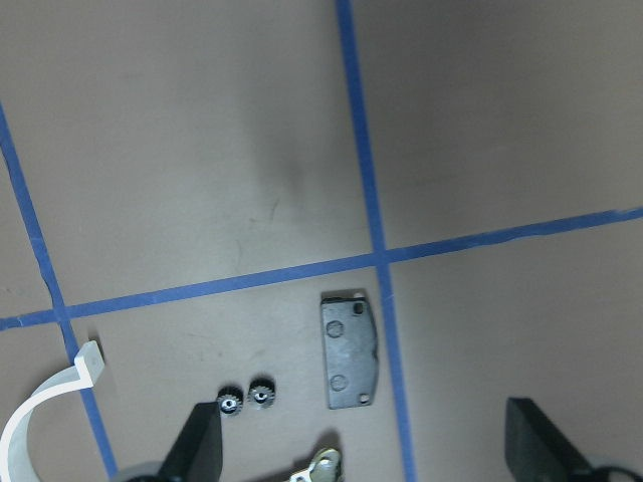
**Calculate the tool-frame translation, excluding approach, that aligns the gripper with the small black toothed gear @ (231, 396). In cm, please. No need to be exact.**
left: 9 cm, down: 8 cm

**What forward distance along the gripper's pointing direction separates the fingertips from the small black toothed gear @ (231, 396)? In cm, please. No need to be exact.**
19 cm

